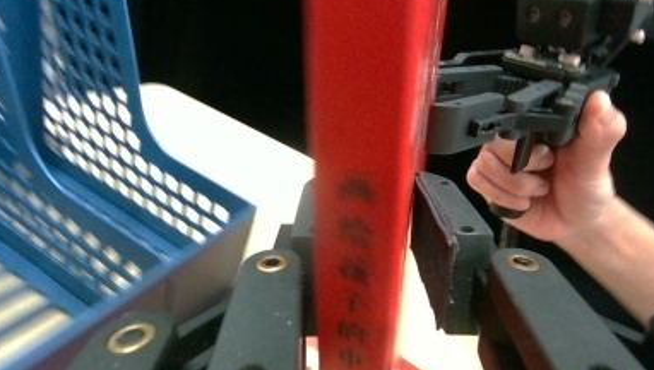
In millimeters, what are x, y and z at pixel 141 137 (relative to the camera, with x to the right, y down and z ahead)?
(-152, -39, 309)

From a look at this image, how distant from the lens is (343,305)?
6.9 cm

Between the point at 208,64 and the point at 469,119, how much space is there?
4.814 feet

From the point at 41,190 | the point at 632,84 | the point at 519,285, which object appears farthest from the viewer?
the point at 632,84

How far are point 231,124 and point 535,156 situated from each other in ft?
1.536

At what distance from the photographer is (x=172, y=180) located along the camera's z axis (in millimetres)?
325

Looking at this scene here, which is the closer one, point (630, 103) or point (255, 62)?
point (630, 103)

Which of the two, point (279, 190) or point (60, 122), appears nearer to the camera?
point (60, 122)

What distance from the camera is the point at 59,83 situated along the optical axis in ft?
1.088

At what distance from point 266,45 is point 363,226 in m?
1.388

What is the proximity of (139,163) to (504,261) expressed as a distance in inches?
12.52

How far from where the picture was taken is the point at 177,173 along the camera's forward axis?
1.000ft

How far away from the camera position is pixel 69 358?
170 millimetres

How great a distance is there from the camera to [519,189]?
24.9 centimetres

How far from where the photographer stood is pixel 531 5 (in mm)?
223

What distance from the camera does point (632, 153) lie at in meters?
0.983

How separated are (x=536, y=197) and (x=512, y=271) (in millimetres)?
232

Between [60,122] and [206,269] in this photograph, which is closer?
[206,269]

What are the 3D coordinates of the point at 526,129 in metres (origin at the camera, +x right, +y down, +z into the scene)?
(0.093, -0.026, 0.169)

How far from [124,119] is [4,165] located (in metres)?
0.087

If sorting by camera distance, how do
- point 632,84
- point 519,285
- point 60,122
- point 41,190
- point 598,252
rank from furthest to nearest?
point 632,84 > point 60,122 > point 598,252 > point 41,190 > point 519,285

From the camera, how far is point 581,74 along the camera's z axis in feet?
0.626

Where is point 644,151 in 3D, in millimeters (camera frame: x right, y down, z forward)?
(868, -91, 972)
